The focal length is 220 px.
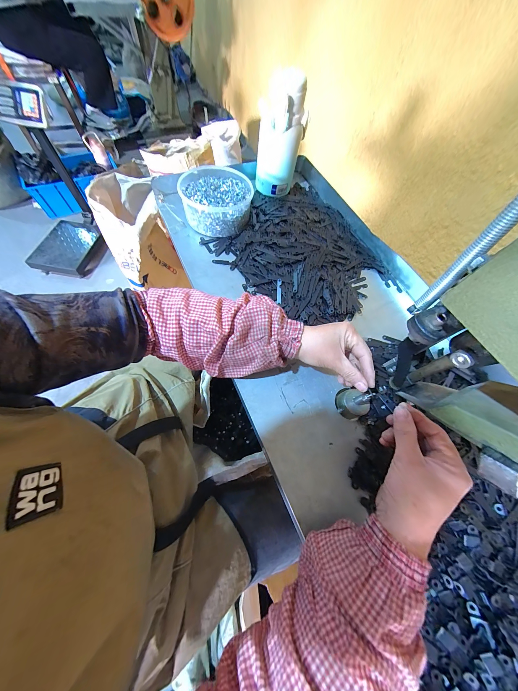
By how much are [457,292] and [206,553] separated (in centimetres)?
52.6

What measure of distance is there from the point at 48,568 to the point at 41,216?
2.228m

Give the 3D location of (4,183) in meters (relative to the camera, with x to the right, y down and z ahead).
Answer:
(-1.629, -1.037, 1.412)

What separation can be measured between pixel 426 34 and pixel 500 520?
5.204 ft

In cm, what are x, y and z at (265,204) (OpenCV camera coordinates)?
(1.5, -34.0, 53.2)

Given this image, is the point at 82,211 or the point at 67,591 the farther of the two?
the point at 82,211

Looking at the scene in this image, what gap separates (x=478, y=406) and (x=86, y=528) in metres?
0.337

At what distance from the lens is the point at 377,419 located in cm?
33.1

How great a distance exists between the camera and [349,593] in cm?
19.4

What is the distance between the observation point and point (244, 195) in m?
0.471

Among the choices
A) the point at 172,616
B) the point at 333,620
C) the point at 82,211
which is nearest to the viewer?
the point at 333,620

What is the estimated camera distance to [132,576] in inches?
7.91

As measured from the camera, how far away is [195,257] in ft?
1.491

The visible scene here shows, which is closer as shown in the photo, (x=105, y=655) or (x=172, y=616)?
(x=105, y=655)

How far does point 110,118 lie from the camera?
1813 mm

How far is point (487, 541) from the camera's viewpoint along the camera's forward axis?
0.260 m

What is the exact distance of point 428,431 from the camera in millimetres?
246

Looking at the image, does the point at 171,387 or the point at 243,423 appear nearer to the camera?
the point at 171,387

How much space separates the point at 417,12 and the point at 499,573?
1711 mm

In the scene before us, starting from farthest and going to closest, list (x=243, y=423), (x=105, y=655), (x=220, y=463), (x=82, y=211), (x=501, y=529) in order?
(x=82, y=211), (x=243, y=423), (x=220, y=463), (x=501, y=529), (x=105, y=655)

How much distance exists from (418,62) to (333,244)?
1153mm

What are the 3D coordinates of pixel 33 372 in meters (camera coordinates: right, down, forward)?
(-0.207, 0.025, 0.202)

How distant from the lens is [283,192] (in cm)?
55.9
